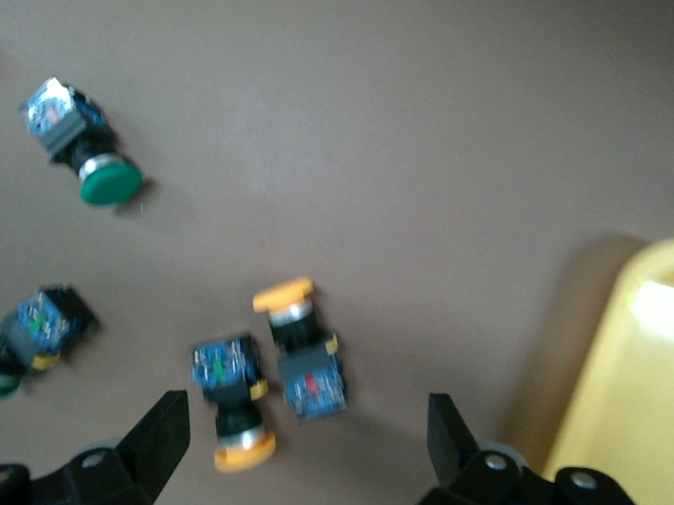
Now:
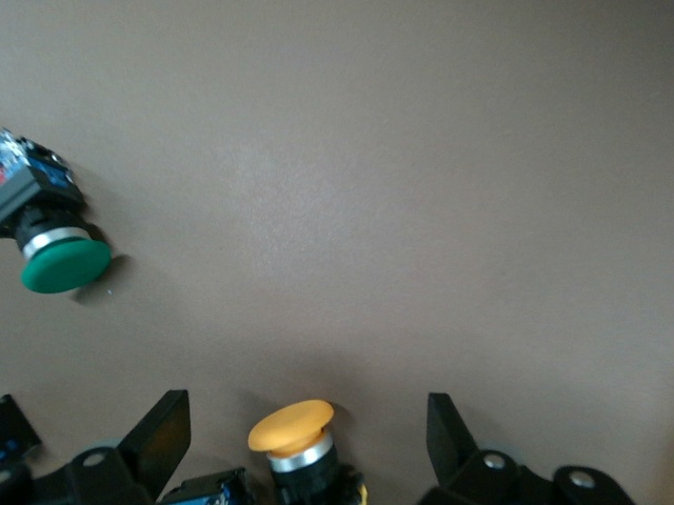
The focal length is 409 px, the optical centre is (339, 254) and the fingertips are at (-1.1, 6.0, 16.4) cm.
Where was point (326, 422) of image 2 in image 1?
[307, 292]
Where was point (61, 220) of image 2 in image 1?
[104, 149]
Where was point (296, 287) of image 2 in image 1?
[285, 202]
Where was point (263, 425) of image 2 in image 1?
[263, 292]
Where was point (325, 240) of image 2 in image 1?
[307, 165]
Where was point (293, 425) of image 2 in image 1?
[284, 291]
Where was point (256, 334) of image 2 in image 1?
[256, 236]
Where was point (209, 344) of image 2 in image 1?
[220, 244]
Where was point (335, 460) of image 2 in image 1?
[314, 321]
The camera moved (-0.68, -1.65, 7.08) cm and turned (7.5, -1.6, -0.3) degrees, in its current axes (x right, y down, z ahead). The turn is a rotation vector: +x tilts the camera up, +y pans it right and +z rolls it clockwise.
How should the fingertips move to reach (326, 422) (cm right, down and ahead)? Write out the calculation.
Same point in image 1: (307, 292)
Lens distortion: small
Without the rotation = (307, 292) rotated by (-7.5, 1.6, 0.3) degrees = (318, 347)
Parallax in y = 347 − 422 = -75 px
Pixels from centre = 347 − 254 = 93 px
Depth = (focal length × move down − pixels from centre × move ahead) ÷ parallax = (409 × (-1.65) − 93 × 7.08) ÷ (-75) = (-674.85 − 658.44) ÷ (-75) = -1333.29 ÷ (-75) = 17.8 cm
Right of the camera = (x − centre x) × depth ÷ focal length = (326 − 339) × 17.8 ÷ 409 = -0.6 cm
Down from the camera = (y − centre y) × depth ÷ focal length = (422 − 254) × 17.8 ÷ 409 = 7.3 cm
Offset = (right, down, depth) − fingertips = (-0.6, 7.3, 17.8) − (-1.1, 6.0, 16.4) = (0.5, 1.3, 1.4) cm
Would the fingertips close on that exact spot? maybe
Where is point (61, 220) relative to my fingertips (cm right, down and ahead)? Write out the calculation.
Same point in image 1: (104, 149)
Lens distortion: small
Without the rotation = (104, 149) rotated by (-7.5, 1.6, 0.3) degrees = (125, 205)
Parallax in x = 125 − 61 = 64 px
Pixels from centre = 125 − 339 = -214 px
Depth = (focal length × move right − pixels from centre × move ahead) ÷ parallax = (409 × (-0.68) − (-214) × 7.08) ÷ 64 = (-278.12 − (-1515.12)) ÷ 64 = 1237 ÷ 64 = 19.3 cm
Right of the camera ≈ -13.3 cm
Down from the camera ≈ -1.6 cm
Offset = (right, down, depth) − fingertips = (-13.3, -1.6, 19.3) − (-1.1, 6.0, 16.4) = (-12.2, -7.6, 2.9) cm
Would the fingertips close on that exact spot? no
